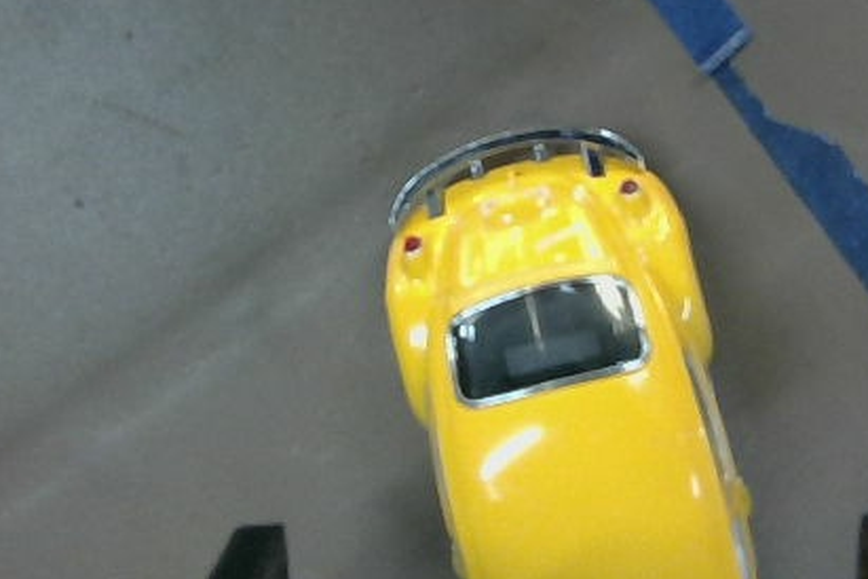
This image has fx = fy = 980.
In the wrist camera view, aligning the jaws with the yellow beetle car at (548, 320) takes a move of 0.4 cm to the left and 4.2 cm up.
From where the picture was taken, the yellow beetle car is about 13.7 cm away.
